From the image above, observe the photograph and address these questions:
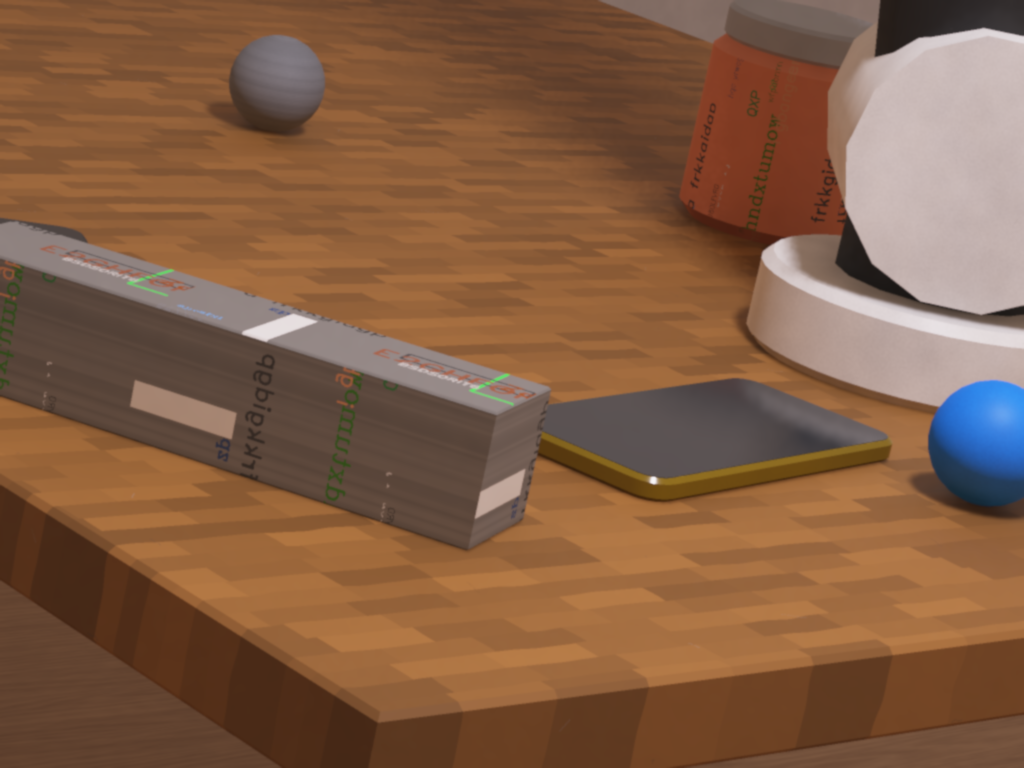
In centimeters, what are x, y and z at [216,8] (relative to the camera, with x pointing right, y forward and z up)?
(-15.5, 180.4, 19.7)

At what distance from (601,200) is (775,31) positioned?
0.364 feet

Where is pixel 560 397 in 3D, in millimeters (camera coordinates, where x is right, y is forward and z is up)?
(17, 1206, -5)

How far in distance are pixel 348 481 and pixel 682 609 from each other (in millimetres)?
108

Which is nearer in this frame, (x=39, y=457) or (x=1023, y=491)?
(x=39, y=457)

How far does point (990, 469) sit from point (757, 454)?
0.260 ft

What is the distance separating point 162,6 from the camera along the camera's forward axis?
5.831 ft

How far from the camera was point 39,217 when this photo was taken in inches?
51.16

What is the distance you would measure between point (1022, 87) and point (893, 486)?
17.7 cm

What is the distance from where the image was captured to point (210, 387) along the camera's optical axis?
104.2cm

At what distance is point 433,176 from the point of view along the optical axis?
4.969ft

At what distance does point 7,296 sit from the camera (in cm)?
106.4

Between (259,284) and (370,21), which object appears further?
(370,21)

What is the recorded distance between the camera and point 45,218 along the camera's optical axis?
1300 millimetres

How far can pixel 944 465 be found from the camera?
1.170m

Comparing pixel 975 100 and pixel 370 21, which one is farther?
pixel 370 21

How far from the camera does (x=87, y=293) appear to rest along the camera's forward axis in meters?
1.053

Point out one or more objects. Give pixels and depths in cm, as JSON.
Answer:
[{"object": "ball", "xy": [277, 83], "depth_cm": 151.1}, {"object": "phone", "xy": [703, 439], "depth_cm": 116.0}]
